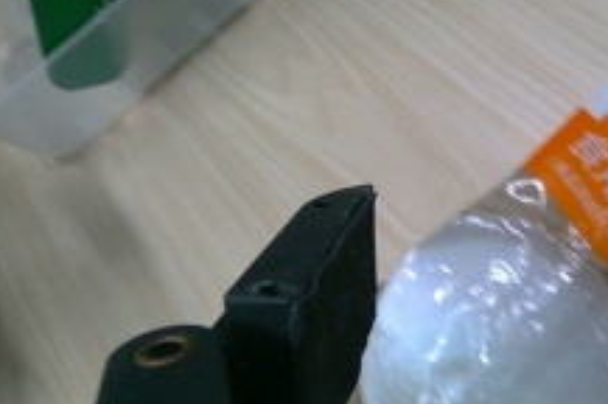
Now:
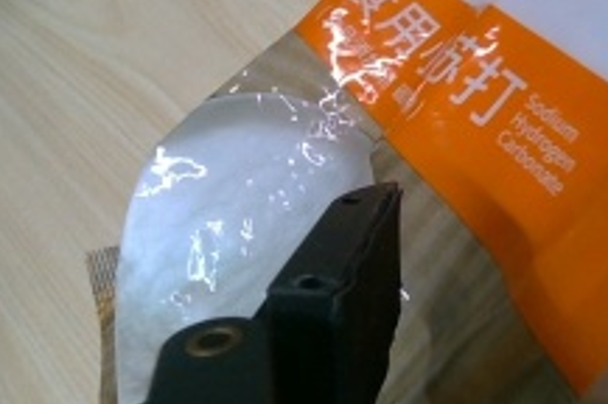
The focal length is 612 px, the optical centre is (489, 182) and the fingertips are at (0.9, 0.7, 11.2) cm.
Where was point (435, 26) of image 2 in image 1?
out of view
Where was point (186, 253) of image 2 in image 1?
[444, 337]
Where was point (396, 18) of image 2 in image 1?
out of view
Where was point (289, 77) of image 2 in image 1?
[526, 205]
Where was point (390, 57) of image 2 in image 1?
[606, 203]
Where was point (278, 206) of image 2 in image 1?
[522, 309]
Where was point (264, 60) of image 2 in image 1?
[504, 189]
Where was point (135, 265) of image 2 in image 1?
[397, 339]
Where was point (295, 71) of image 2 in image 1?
[527, 203]
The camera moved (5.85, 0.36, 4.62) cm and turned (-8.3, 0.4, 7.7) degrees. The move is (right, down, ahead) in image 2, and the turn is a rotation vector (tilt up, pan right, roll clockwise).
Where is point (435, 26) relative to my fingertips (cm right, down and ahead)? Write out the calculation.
Same point in image 1: out of view, so can't triangulate
Depth by eye ≈ 15.0 cm
Right of the camera = (x − centre x) × depth ÷ focal length = (435 − 489) × 15.0 ÷ 612 = -1.3 cm
Down from the camera = (y − centre y) × depth ÷ focal length = (26 − 182) × 15.0 ÷ 612 = -3.8 cm
Offset = (right, down, depth) − fingertips = (-1.3, -3.8, 15.0) − (0.9, 0.7, 11.2) = (-2.2, -4.5, 3.8) cm
Between the fingers? no
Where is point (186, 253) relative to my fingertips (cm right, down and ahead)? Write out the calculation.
Same point in image 1: (444, 337)
Lens distortion: small
Without the rotation = (444, 337) rotated by (8.3, -0.4, -7.7) degrees = (456, 250)
Parallax in x = 456 − 186 = 270 px
Pixels from centre = 456 − 489 = -33 px
Depth = (focal length × move right − pixels from centre × move ahead) ÷ parallax = (612 × 5.85 − (-33) × 4.62) ÷ 270 = (3580.2 − (-152.46)) ÷ 270 = 3732.66 ÷ 270 = 13.8 cm
Right of the camera = (x − centre x) × depth ÷ focal length = (186 − 489) × 13.8 ÷ 612 = -6.8 cm
Down from the camera = (y − centre y) × depth ÷ focal length = (253 − 182) × 13.8 ÷ 612 = 1.6 cm
Offset = (right, down, depth) − fingertips = (-6.8, 1.6, 13.8) − (0.9, 0.7, 11.2) = (-7.7, 0.9, 2.6) cm
Between the fingers? no
